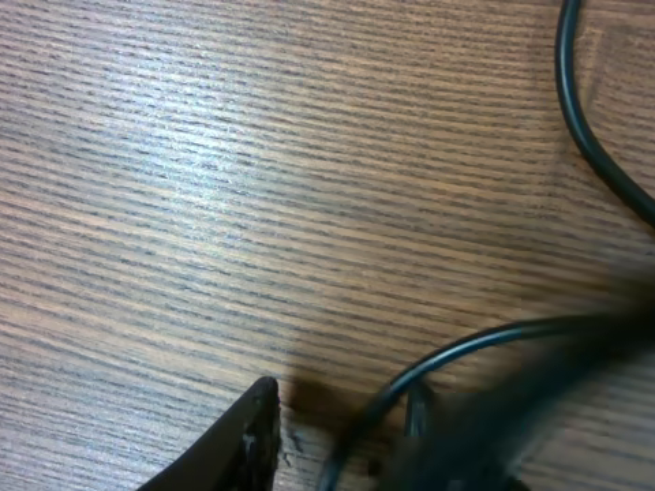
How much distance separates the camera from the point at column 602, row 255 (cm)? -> ~9 cm.
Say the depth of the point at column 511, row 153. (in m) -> ~0.09 m.
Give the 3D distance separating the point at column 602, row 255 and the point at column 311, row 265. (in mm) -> ~62 mm.
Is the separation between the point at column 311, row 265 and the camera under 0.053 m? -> No.
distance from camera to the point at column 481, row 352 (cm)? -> ~10 cm.
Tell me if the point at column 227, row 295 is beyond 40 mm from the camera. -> Yes.
